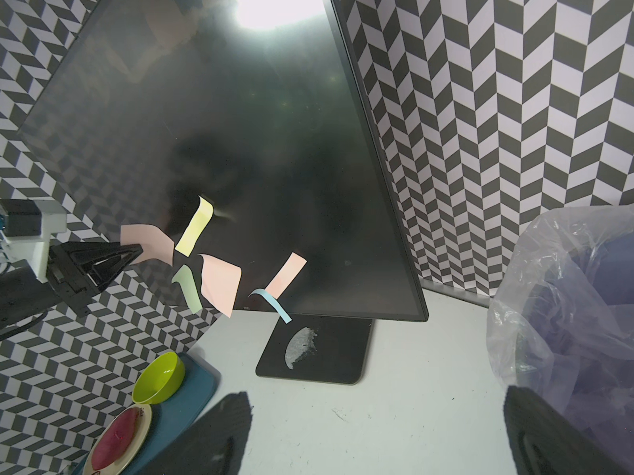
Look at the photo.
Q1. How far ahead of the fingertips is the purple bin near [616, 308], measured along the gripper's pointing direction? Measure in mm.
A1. About 106 mm along the axis.

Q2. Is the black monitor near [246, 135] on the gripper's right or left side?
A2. It's left for the black monitor near [246, 135].

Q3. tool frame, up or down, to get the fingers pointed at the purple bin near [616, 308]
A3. You'd move down.

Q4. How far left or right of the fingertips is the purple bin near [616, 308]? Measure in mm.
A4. I'd say 203 mm right.

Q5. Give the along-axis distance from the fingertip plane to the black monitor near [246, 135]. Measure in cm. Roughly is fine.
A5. 19 cm ahead.

